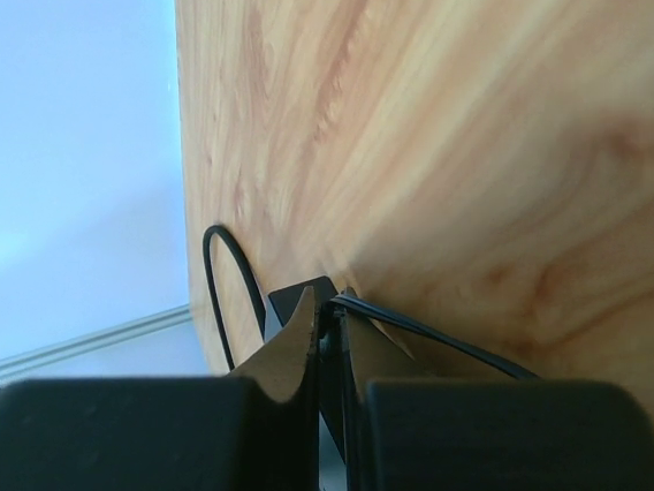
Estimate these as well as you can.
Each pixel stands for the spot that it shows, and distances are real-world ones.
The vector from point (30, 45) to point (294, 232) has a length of 10.4 inches.
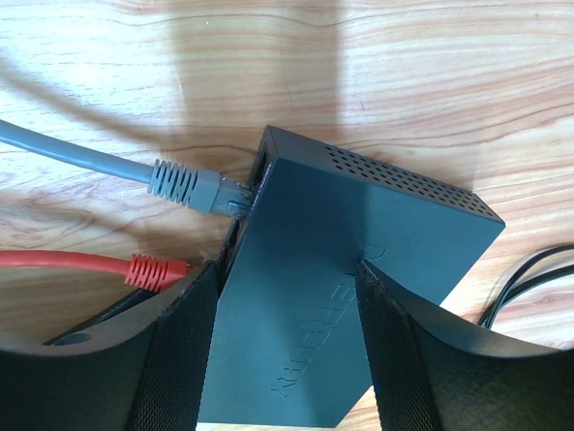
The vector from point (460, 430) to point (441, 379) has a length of 0.3 inches.
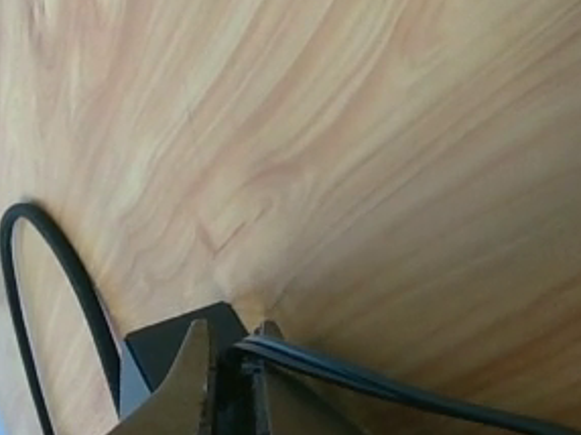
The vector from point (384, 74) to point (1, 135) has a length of 12.2 inches.
